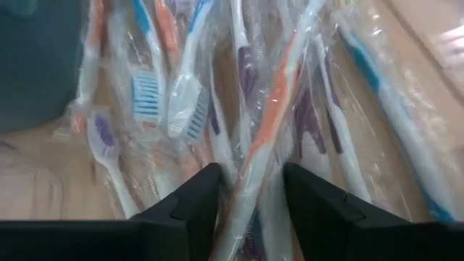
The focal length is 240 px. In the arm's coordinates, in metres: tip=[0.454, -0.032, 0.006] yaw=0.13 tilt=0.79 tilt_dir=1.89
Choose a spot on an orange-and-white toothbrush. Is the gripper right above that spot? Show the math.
Orange-and-white toothbrush: pixel (254, 170)
Spot straight below the gripper: (255, 173)
Error right in the picture ≈ 0.000 m
Error up in the picture ≈ 0.000 m
Picture right, in the arm's axes = (cos(yaw), sin(yaw)) = (cos(0.13), sin(0.13)) = (0.992, 0.130)
Picture up, in the arm's axes = (-sin(yaw), cos(yaw)) = (-0.130, 0.992)
Move = error right × picture right + error up × picture up = 0.000 × (0.992, 0.130) + 0.000 × (-0.130, 0.992) = (0.000, 0.000) m
Goal = tip + move = (0.454, -0.032) + (0.000, 0.000) = (0.454, -0.032) m
Distance to move = √(0.000² + 0.000²) = 0.000 m
Lined up (within 0.02 m)? 0.000 < 0.02, so yes
